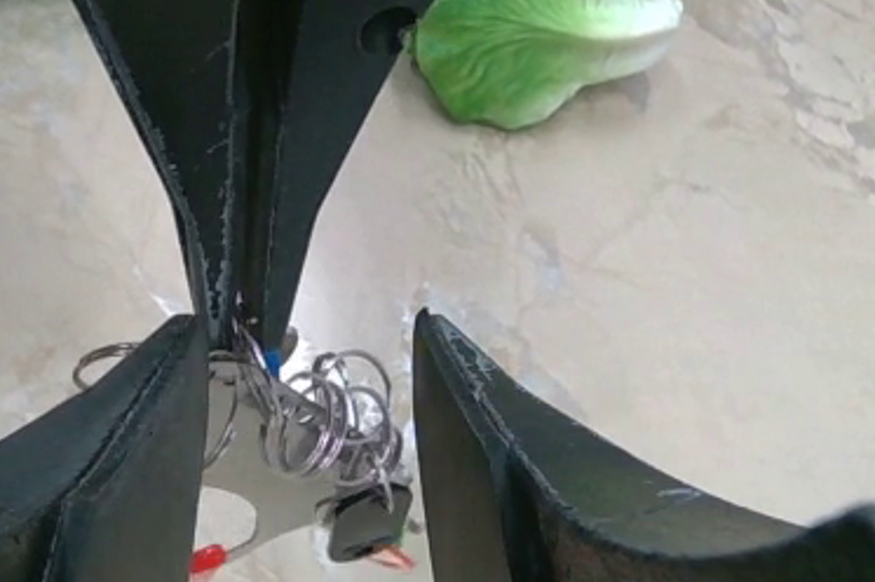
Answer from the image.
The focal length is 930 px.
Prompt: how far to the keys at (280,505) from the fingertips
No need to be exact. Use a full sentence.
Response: The distance from the fingertips to the keys at (280,505) is 9 centimeters.

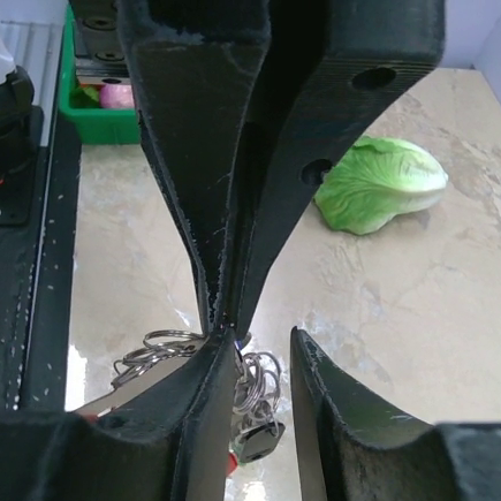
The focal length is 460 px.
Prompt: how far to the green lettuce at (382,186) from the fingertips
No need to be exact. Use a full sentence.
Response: The distance from the fingertips to the green lettuce at (382,186) is 45 centimeters.

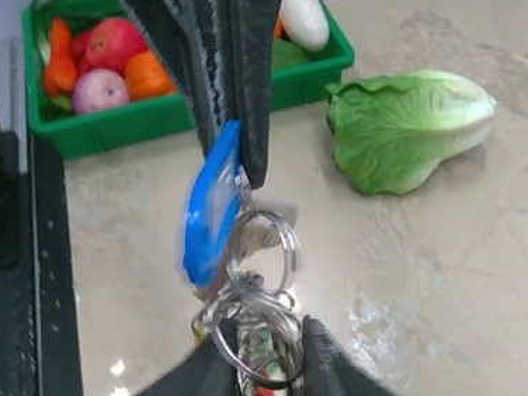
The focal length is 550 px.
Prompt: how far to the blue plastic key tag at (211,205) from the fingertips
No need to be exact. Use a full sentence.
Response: The distance from the fingertips to the blue plastic key tag at (211,205) is 5 centimeters.

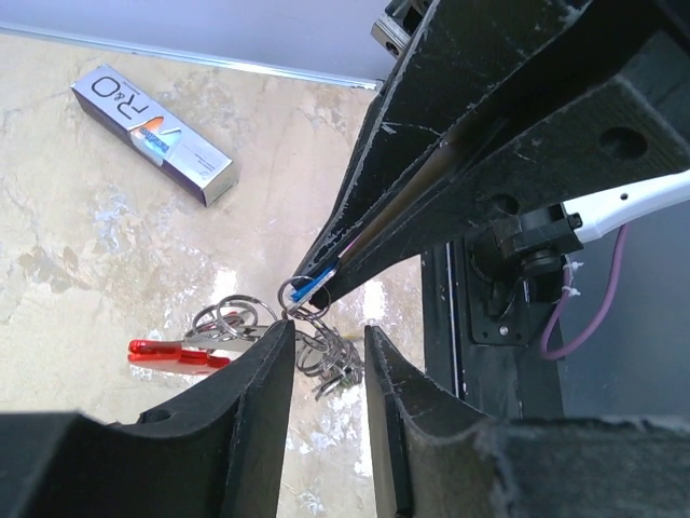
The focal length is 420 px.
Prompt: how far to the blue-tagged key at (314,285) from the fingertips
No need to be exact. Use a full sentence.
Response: The distance from the fingertips to the blue-tagged key at (314,285) is 2 centimeters.

